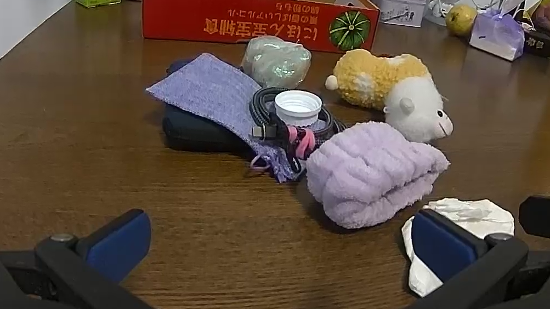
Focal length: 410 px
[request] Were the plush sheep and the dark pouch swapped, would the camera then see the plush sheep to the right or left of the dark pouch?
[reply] left
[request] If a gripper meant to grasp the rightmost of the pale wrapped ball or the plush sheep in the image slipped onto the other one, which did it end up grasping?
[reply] the pale wrapped ball
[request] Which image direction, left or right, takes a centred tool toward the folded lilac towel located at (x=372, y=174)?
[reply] right
